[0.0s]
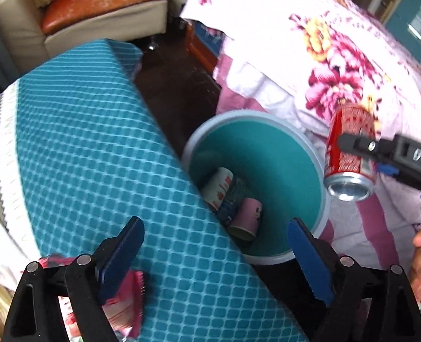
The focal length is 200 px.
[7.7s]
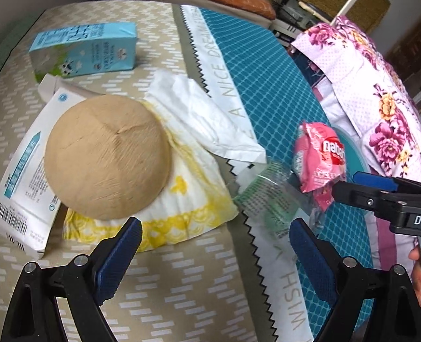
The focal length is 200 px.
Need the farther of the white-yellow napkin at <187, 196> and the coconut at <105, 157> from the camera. The white-yellow napkin
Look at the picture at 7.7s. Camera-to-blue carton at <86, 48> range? 14.7 centimeters
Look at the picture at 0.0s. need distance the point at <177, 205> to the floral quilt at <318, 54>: 34.6 centimeters
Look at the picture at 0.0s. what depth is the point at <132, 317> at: 11.6 centimeters
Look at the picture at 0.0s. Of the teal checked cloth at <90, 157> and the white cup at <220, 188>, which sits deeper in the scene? The white cup
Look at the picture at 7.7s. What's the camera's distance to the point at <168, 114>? 16.2 centimeters
